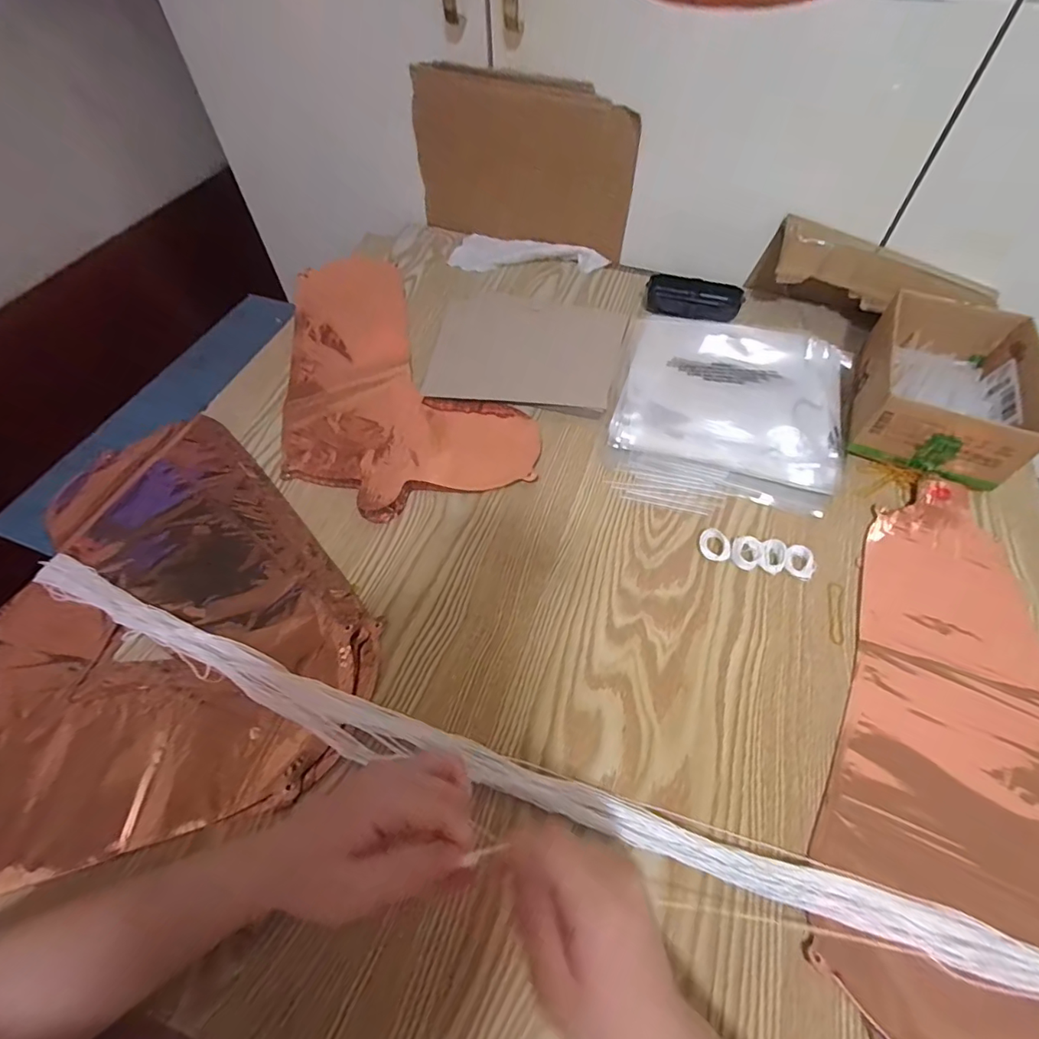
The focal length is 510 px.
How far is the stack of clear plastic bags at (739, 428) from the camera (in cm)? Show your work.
Opposite edges: (608, 423), (841, 422)
Physical size: about 23.9 cm
Apparent size = sqrt((841 - 608)^2 + (423 - 422)^2) = 233 px
Distance from the camera = focal length * physical size / apparent size = 510 * 23.9 / 233 = 52.3 cm
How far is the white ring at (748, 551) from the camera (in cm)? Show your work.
Opposite edges: (748, 536), (748, 571)
Physical size: about 2.9 cm
Apparent size = 571 - 536 = 35 px
Distance from the camera = focal length * physical size / apparent size = 510 * 2.9 / 35 = 42.3 cm
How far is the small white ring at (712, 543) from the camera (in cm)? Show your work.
Opposite edges: (714, 528), (714, 562)
Physical size: about 2.8 cm
Apparent size = 562 - 528 = 34 px
Distance from the camera = focal length * physical size / apparent size = 510 * 2.8 / 34 = 42.0 cm
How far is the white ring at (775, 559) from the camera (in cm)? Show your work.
Opposite edges: (773, 538), (773, 575)
Physical size: about 3.0 cm
Apparent size = 575 - 538 = 37 px
Distance from the camera = focal length * physical size / apparent size = 510 * 3.0 / 37 = 41.4 cm
